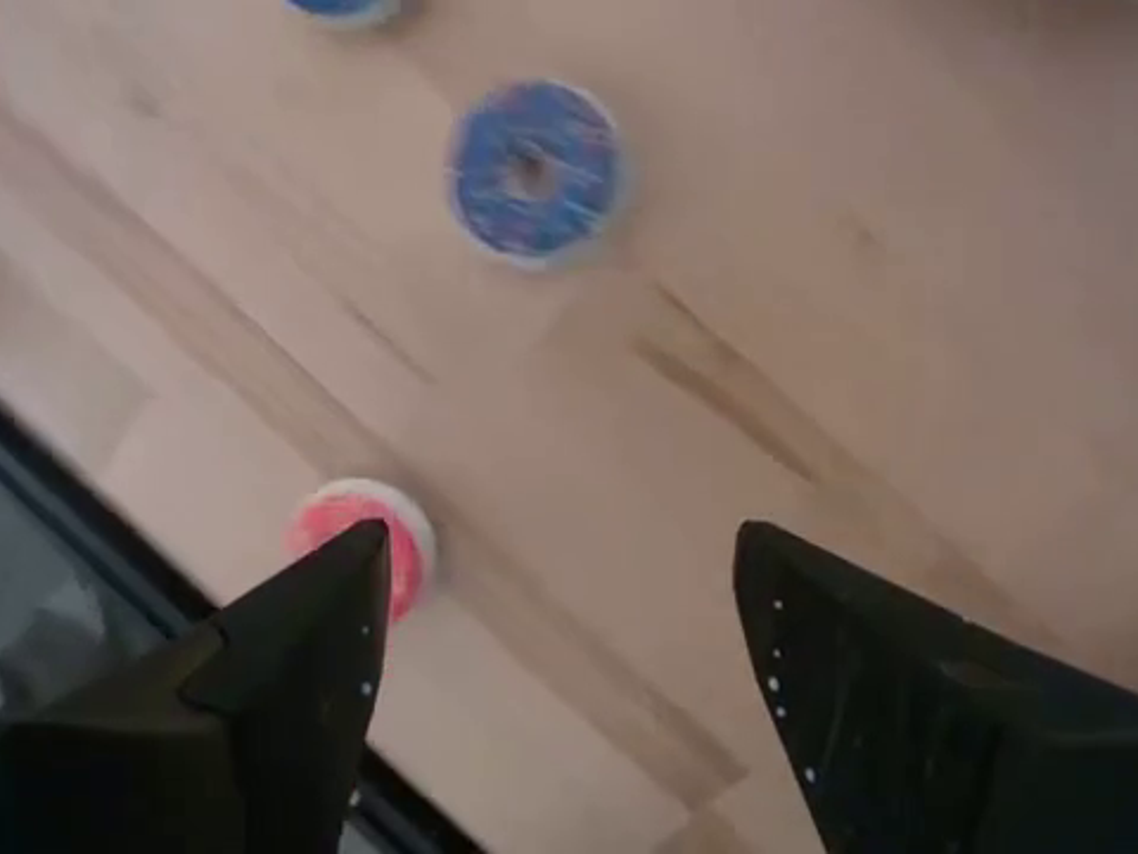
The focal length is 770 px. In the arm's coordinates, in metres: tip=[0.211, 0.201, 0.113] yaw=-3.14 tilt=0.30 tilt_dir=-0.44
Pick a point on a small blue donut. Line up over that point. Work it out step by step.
Small blue donut: pixel (536, 169)
Where the gripper would land: (652, 397)
Offset right in the picture ≈ -0.031 m
Offset up in the picture ≈ 0.062 m
Picture right, in the arm's axes = (cos(yaw), sin(yaw)) = (cos(-3.14), sin(-3.14)) = (-1.000, -0.002)
Picture up, in the arm's axes = (-sin(yaw), cos(yaw)) = (0.002, -1.000)
Move = offset right × picture right + offset up × picture up = -0.031 × (-1.000, -0.002) + 0.062 × (0.002, -1.000) = (0.031, -0.062) m
New position = tip + move = (0.211, 0.201) + (0.031, -0.062) = (0.242, 0.139) m
Length of the move = √(0.031² + (-0.062)²) = 0.069 m
Already lined up (within 0.02 m)? 0.069 ≥ 0.02, so no
